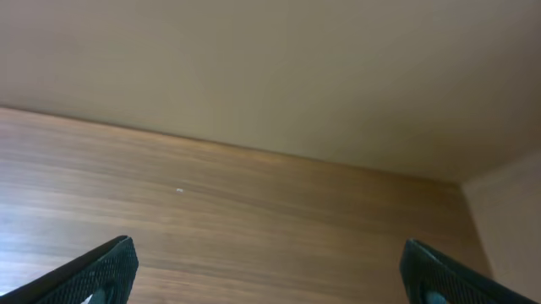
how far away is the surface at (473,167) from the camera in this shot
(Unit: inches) 22.1 inches
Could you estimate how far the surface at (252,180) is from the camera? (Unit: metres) 0.517 metres
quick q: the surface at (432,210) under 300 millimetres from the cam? No
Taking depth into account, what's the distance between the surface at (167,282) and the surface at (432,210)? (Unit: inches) 21.0 inches
